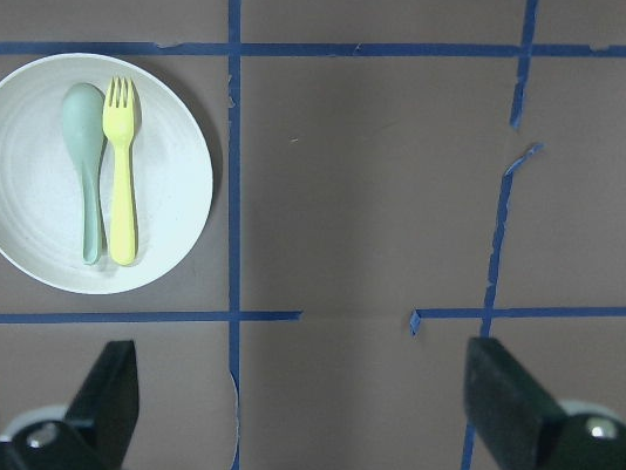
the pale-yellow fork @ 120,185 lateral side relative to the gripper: Left.
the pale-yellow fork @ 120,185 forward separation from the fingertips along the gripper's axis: 30.5 cm.
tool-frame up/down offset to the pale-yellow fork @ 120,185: Up: 0.3 cm.
